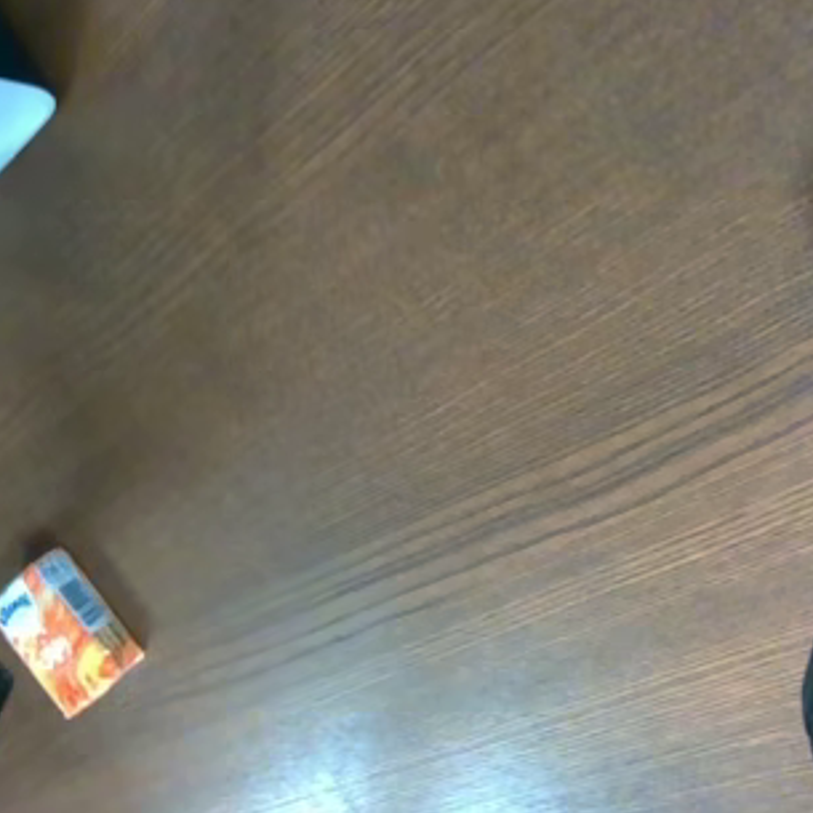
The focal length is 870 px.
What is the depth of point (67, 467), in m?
0.450
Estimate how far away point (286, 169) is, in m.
0.354
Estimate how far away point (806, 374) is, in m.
0.291
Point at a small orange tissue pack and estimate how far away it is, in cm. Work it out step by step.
Position in the image: (51, 614)
Edge pixels: (21, 575), (108, 689)
Size in the image = sqrt((108 - 21)^2 + (689 - 575)^2) = 143 px
Actual size: about 7.6 cm
Distance = focal length * actual size / size in the image = 870 * 7.6 / 143 = 46.2 cm
